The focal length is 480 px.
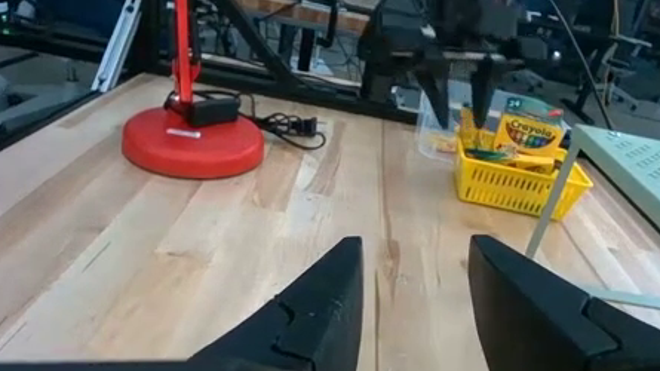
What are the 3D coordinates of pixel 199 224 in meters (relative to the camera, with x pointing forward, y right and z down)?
(0.432, -0.111, 0.034)

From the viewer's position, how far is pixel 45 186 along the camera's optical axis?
1.465 feet

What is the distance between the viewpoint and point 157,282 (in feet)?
1.186

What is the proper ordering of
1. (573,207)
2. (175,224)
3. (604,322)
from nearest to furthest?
(604,322) < (175,224) < (573,207)

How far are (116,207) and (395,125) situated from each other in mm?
436

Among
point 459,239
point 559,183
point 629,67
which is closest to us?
point 559,183

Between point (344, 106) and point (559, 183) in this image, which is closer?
point (559, 183)

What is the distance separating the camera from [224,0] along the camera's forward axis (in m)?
0.703

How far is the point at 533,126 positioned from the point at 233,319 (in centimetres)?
39.1

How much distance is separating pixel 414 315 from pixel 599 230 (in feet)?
1.019

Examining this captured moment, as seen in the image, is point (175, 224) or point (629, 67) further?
point (629, 67)

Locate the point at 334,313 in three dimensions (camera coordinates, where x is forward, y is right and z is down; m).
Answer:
(0.071, 0.001, 0.019)

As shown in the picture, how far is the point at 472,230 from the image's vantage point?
0.498 meters

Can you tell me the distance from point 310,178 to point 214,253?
0.169 m

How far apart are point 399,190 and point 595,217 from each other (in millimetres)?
255

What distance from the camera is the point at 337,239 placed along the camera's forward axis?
44.6cm

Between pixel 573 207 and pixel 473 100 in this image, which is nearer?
pixel 473 100

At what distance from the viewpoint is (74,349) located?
0.991 ft

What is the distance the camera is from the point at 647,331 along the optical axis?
61mm

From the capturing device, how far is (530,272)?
8.3cm

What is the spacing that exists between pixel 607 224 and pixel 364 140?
1.086ft

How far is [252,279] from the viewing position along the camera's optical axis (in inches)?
14.94

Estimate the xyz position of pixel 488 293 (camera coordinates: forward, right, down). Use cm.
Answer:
(9.1, 3.1, 2.1)
